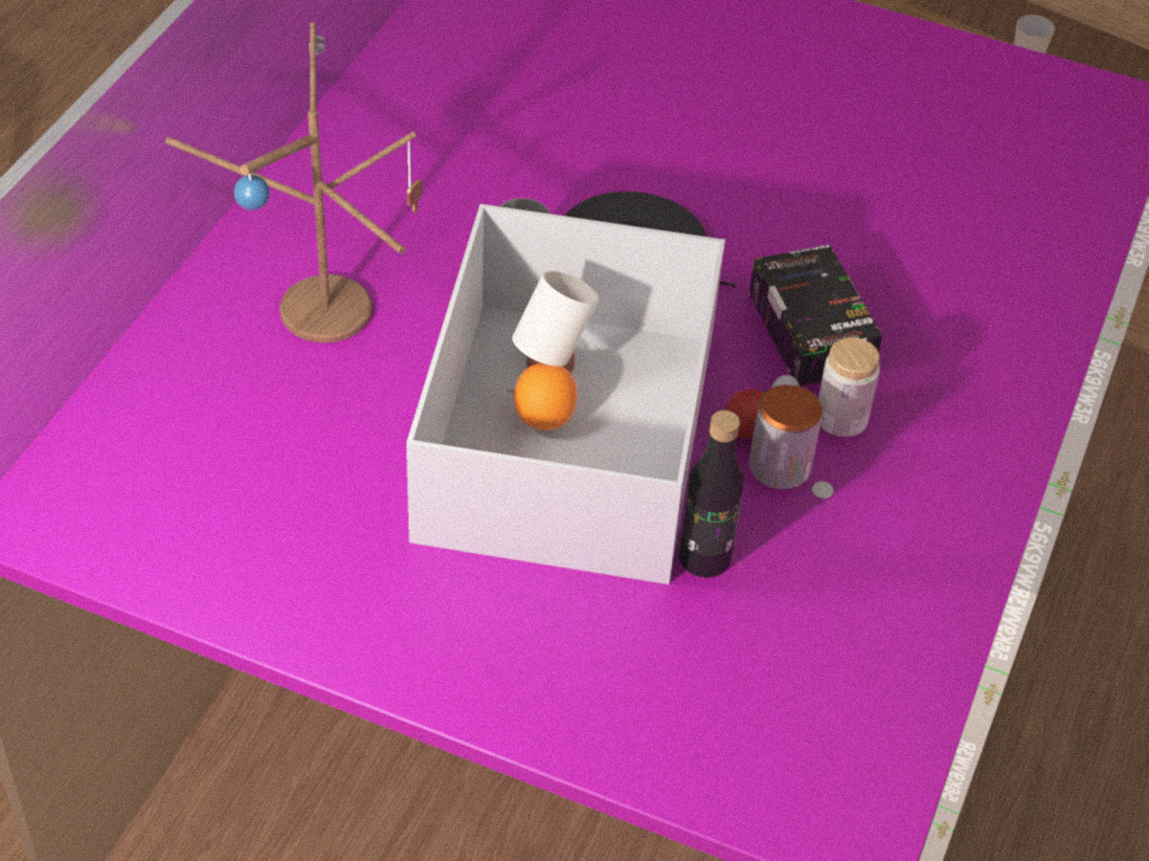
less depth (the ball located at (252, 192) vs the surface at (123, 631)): the ball located at (252, 192)
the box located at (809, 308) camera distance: 8.0 feet
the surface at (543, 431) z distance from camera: 7.8 feet
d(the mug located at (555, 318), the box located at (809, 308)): 1.1 feet
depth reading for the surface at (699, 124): 9.2 feet
